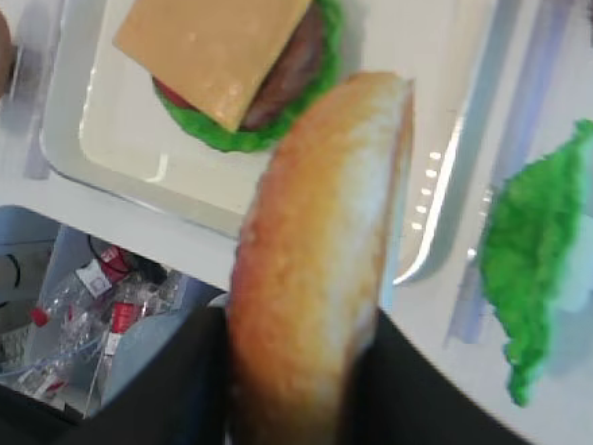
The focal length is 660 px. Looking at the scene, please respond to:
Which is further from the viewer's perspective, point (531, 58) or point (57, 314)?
point (57, 314)

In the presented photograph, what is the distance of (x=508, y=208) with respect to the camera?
0.892ft

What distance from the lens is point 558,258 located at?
252 millimetres

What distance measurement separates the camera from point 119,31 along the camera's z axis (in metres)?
0.349

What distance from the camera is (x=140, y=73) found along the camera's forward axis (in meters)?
0.407

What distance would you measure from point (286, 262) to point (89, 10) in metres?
0.361

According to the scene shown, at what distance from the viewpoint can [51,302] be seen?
120.6cm

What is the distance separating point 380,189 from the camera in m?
0.100

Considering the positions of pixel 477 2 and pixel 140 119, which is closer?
pixel 477 2

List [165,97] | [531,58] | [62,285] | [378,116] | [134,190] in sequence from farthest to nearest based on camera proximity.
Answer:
[62,285] → [134,190] → [165,97] → [531,58] → [378,116]

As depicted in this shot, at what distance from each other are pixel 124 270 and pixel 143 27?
0.880 m

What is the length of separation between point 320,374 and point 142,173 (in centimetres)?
33.5

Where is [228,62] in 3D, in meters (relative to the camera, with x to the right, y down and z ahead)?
(-0.034, -0.080, 0.327)

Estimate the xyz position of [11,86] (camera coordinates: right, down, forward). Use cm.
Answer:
(-19.2, -9.1, 44.3)

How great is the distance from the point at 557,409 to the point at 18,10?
0.407 metres

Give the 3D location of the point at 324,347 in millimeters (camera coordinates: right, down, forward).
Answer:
(4, 18, 97)

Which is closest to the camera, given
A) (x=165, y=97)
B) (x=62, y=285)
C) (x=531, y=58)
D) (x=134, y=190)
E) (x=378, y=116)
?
(x=378, y=116)

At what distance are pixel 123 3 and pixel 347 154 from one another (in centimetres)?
35.2

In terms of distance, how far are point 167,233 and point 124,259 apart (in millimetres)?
800

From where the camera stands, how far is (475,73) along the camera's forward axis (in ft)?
1.048

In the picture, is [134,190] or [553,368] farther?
[134,190]

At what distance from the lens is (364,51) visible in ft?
1.156

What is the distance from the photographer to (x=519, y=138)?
1.066 ft
